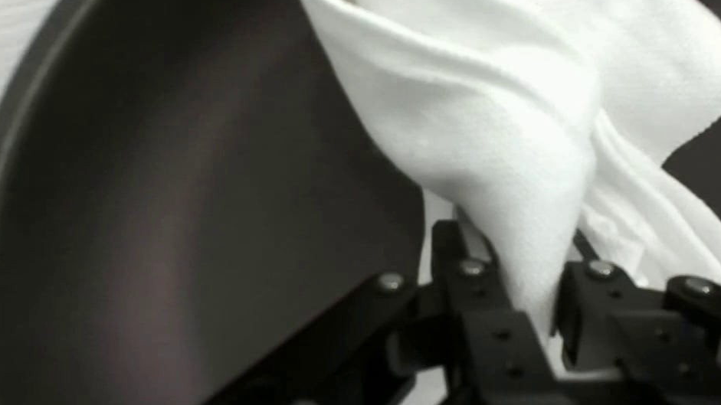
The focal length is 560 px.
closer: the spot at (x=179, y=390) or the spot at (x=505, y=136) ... the spot at (x=505, y=136)
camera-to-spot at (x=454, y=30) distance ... 14.3 centimetres
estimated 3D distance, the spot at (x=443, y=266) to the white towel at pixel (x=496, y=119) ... 3.8 centimetres
